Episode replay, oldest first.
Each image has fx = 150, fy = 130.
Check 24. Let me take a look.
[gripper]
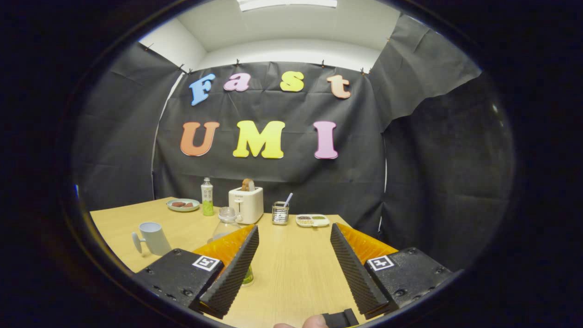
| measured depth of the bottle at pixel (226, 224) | 207 mm |
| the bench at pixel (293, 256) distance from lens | 361 mm |
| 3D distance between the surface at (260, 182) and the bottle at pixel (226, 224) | 701 mm |
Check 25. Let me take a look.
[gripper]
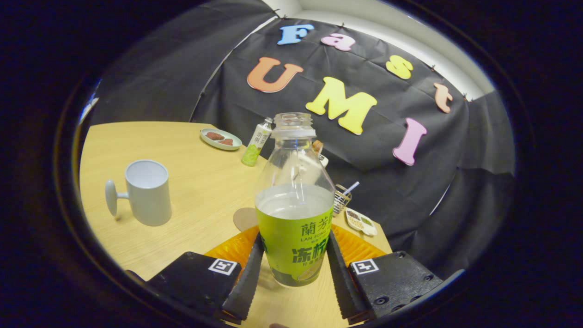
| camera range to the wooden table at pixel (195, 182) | 336 mm |
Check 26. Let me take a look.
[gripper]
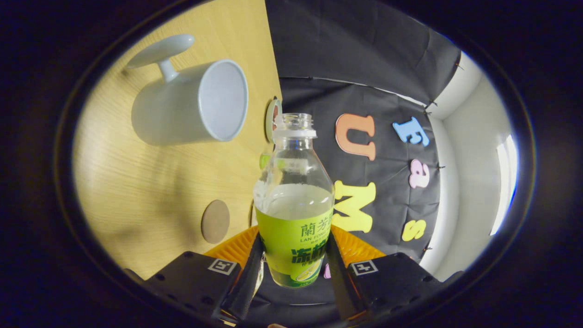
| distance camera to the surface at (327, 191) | 98 mm |
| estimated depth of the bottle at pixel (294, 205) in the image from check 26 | 89 mm |
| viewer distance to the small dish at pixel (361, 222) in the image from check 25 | 498 mm |
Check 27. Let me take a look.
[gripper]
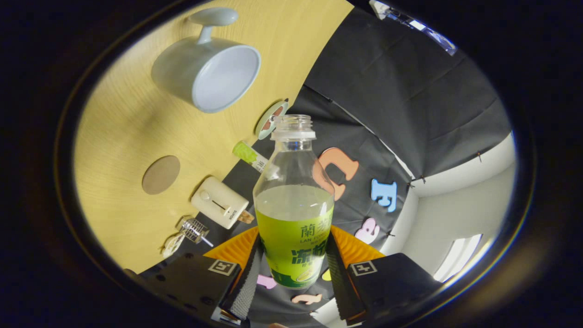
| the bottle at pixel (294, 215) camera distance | 83 mm |
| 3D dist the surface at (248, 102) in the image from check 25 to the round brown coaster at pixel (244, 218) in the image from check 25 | 733 mm |
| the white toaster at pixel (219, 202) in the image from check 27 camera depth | 425 mm |
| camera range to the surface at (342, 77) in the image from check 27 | 704 mm |
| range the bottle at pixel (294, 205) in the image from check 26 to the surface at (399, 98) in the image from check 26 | 1375 mm |
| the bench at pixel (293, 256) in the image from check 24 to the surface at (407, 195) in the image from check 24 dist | 685 mm |
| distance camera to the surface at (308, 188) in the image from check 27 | 88 mm |
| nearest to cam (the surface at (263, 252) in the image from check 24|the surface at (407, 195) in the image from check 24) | the surface at (263, 252) in the image from check 24 |
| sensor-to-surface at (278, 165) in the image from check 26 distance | 100 mm |
